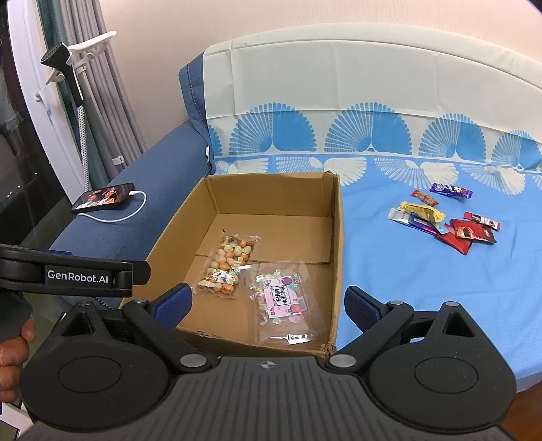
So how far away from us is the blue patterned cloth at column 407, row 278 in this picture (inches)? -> 15.7 inches.
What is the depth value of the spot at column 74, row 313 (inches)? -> 2.8 inches.
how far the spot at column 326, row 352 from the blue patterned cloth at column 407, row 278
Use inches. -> 10.7 inches.
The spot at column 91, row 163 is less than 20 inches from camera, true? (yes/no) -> No.
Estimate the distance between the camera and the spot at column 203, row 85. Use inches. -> 27.0 inches.
